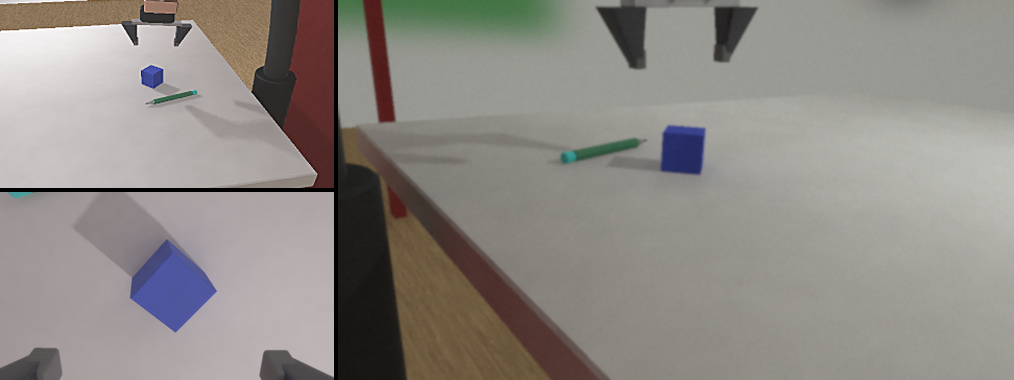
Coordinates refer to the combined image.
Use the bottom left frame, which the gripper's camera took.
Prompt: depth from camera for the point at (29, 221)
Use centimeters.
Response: The camera is 17.3 centimeters from the point at (29, 221).

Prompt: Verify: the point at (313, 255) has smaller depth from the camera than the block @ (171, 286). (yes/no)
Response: No

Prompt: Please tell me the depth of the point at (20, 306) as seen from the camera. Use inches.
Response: Looks like 7.6 inches.

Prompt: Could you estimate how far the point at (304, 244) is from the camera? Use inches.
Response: About 7.6 inches from the camera.

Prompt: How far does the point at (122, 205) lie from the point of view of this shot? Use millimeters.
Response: It's 174 millimeters away.

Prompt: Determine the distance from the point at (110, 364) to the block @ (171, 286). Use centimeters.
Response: Estimated: 9.3 centimeters.

